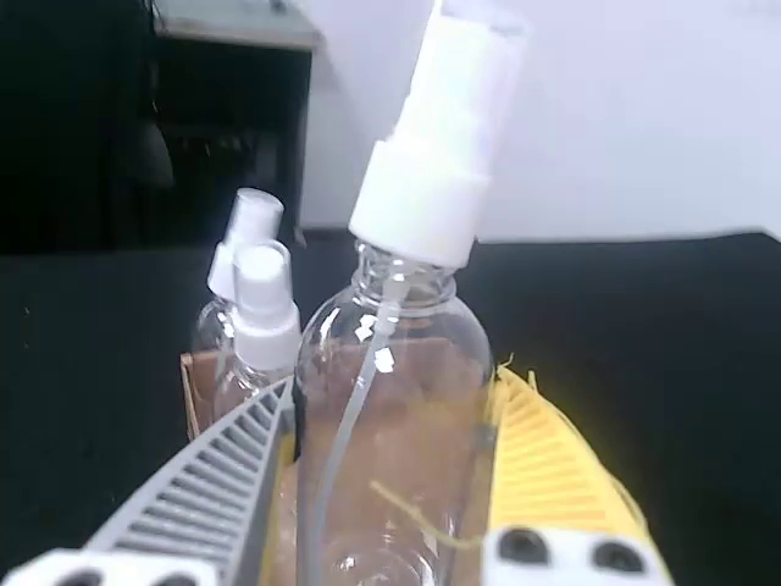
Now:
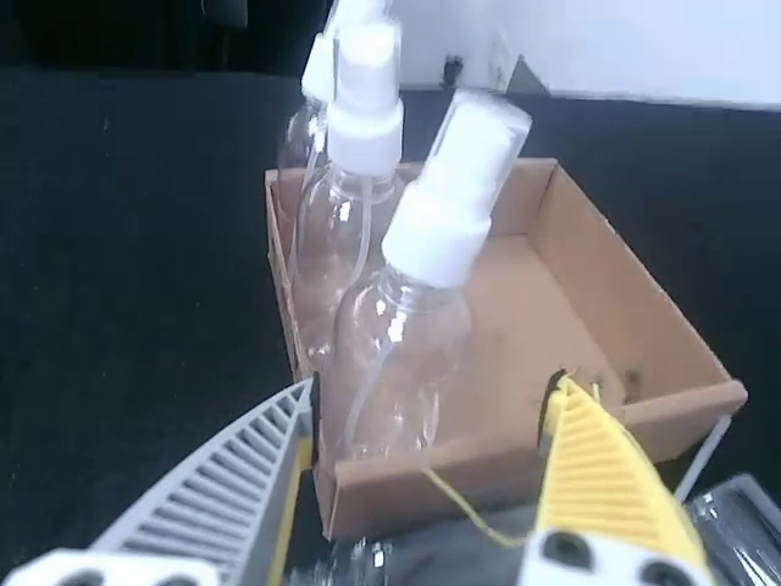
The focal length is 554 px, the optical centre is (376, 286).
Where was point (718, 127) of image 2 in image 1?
[596, 269]
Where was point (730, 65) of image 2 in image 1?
[607, 208]
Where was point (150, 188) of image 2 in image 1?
[72, 368]
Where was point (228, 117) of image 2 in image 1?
[153, 291]
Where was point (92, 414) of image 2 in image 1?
out of view
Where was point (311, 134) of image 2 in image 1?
[221, 324]
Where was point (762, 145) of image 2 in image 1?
[635, 282]
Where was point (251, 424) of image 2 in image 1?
on the gripper
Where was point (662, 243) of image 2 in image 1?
[557, 380]
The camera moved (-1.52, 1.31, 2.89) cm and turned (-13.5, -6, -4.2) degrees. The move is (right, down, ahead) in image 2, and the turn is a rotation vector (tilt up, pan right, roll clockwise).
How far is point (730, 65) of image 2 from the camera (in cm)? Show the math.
Same point in image 1: (607, 208)
Lens distortion: small
With the camera's turn undone = (607, 208) rotated by (13.5, 6, 4.2) degrees = (707, 81)
Disparity in x = 707 − 730 = -23 px
Pixels from centre = 707 − 376 = 331 px
Depth = (focal length × move right − pixels from centre × move ahead) / disparity = (554 × (-1.52) − 331 × 2.89) / (-23) = (-842.08 − 956.59) / (-23) = -1798.67 / (-23) = 78.2 cm
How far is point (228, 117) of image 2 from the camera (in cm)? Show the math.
Same point in image 1: (153, 291)
Lens distortion: small
With the camera's turn undone = (153, 291) rotated by (13.5, 6, 4.2) degrees = (218, 146)
Disparity in y = 146 − 117 = 29 px
Pixels from centre = 146 − 286 = -140 px
Depth = (focal length × move down − pixels from centre × move ahead) / disparity = (554 × 1.31 − (-140) × 2.89) / 29 = (725.74 − (-404.6)) / 29 = 1130.34 / 29 = 39.0 cm
